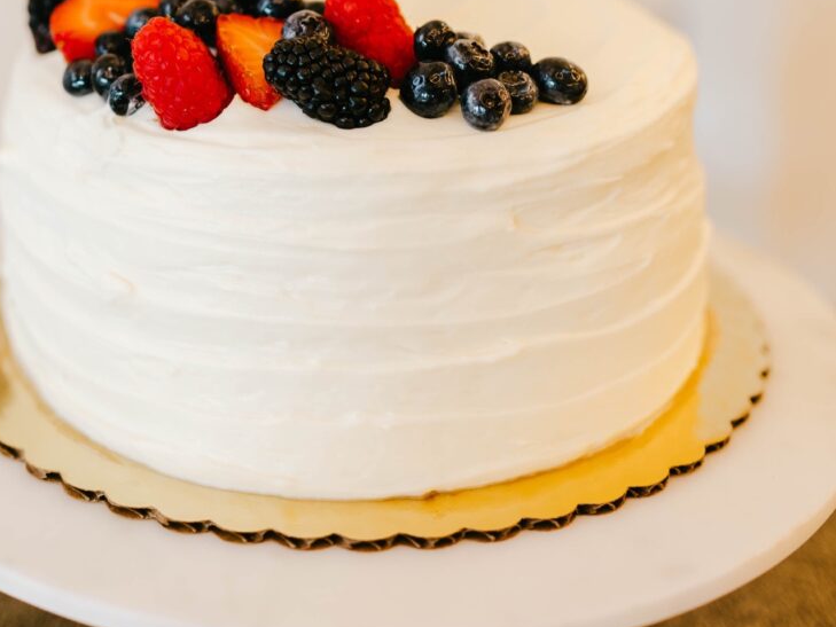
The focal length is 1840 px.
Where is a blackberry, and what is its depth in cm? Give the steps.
Position in the image: (329, 81)
Endpoints: (266, 55), (388, 107)
Span in pixels = sqrt((388 - 266)^2 + (107 - 55)^2) = 133 px
Actual span ≈ 3.5 cm
Distance from the camera = focal length * actual span / span in pixels = 1840 * 3.5 / 133 = 48.4 cm
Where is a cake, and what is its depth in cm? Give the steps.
Position in the image: (366, 261)
Endpoints: (2, 314), (701, 214)
Span in pixels = sqrt((701 - 2)^2 + (314 - 214)^2) = 706 px
Actual span ≈ 19.0 cm
Distance from the camera = focal length * actual span / span in pixels = 1840 * 19.0 / 706 = 49.5 cm
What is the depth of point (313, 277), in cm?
48.1
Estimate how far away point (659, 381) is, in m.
0.526
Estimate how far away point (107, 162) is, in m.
0.501
